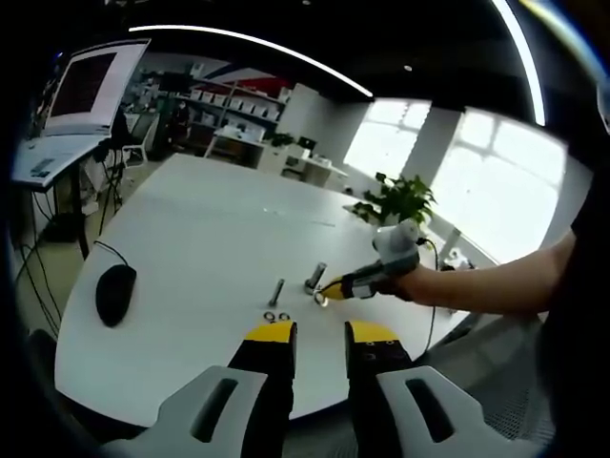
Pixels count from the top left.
If you stretched a string from the spot at pixel (356, 134) straight to the spot at pixel (395, 217), how long would it be in feet?
13.2 feet

Which is closer to where the photo was taken from, the spot at pixel (204, 98) or the spot at pixel (455, 177)?
The spot at pixel (455, 177)

what depth is the spot at pixel (289, 174) at
Use feet.
14.2 feet

Which one is more distant from the lens: the spot at pixel (356, 134) or the spot at pixel (314, 93)?
The spot at pixel (314, 93)

Calculate the distance from the spot at pixel (331, 254) to the spot at pixel (204, 98). Use feet.
19.5 feet

Say the depth of the spot at pixel (331, 254). Use feet.
1.9 feet

Where along the depth axis is the spot at pixel (395, 217), counting from the camera in feet?
3.3 feet

need distance the spot at pixel (314, 93) to the spot at pixel (289, 174)
Use feet.
9.7 feet

